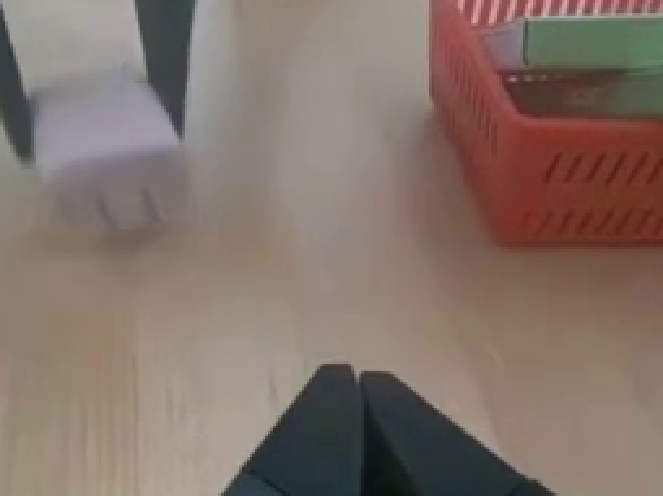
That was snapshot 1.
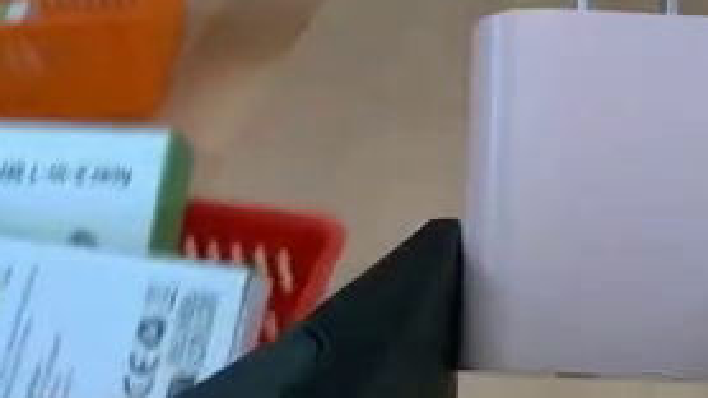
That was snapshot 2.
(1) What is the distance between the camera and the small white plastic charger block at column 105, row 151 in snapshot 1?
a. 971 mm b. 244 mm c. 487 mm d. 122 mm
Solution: b
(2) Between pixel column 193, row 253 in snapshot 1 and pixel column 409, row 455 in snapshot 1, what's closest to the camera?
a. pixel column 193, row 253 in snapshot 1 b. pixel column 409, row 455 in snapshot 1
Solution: b
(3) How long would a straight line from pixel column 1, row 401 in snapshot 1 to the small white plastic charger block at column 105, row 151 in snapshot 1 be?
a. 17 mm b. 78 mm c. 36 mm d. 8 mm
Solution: b
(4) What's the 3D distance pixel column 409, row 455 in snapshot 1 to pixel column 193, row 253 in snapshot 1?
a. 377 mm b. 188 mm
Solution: b
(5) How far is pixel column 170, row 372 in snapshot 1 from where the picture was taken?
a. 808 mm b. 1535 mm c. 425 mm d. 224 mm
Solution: d
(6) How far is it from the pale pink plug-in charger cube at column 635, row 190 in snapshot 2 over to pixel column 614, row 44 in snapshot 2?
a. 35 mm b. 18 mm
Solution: b
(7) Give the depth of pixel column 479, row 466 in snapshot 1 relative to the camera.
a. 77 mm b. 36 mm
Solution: a
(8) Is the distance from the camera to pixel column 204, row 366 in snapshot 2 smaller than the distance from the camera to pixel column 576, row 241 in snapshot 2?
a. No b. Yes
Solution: a
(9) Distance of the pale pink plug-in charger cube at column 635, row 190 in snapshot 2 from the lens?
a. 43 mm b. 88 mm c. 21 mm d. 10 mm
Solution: b
